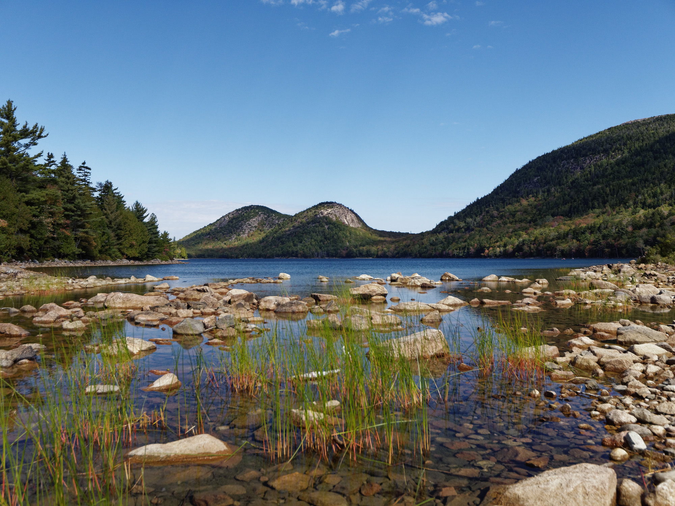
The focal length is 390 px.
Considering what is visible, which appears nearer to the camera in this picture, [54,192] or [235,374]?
[235,374]

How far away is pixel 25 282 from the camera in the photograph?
2642 centimetres

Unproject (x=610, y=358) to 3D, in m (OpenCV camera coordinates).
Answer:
(6.18, 2.38, 8.79)

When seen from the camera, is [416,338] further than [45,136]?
No

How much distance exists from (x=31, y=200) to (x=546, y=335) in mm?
62906

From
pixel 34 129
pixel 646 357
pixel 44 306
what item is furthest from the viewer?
pixel 34 129

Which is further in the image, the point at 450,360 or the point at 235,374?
the point at 450,360

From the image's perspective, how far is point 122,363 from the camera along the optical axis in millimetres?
7227

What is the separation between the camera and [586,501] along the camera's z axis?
3.84m

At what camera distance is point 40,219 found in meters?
53.1

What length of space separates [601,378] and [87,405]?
940cm

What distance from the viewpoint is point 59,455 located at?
4059mm

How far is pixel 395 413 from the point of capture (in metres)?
6.21

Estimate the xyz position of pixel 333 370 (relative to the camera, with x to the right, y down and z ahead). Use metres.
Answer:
(-0.06, 1.96, 6.43)

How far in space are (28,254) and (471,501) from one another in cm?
6739

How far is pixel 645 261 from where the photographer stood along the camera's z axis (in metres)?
42.2

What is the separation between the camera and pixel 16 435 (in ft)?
18.1

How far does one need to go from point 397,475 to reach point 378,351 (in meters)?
2.06

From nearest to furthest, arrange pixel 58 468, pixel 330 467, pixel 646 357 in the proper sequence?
pixel 58 468
pixel 330 467
pixel 646 357

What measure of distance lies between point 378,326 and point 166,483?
8726mm

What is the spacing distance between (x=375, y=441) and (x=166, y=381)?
4475 mm

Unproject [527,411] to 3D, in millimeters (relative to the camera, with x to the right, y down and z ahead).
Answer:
(3187, 2654, 6508)

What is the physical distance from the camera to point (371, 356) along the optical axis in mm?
6852
